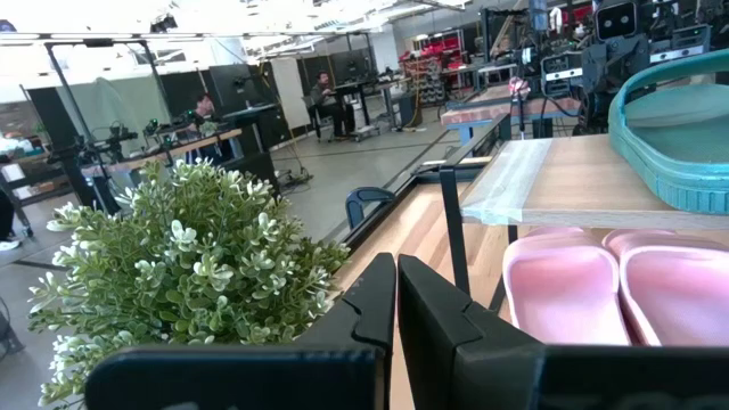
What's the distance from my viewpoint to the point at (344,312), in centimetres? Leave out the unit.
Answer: 6.9
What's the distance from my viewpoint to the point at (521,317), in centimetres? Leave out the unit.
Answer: 31.2
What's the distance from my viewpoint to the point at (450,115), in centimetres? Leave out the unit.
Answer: 175.8
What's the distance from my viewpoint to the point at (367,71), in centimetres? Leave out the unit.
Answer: 511.8
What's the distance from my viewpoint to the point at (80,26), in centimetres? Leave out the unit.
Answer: 369.4
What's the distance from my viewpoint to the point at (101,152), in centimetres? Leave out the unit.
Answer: 305.4
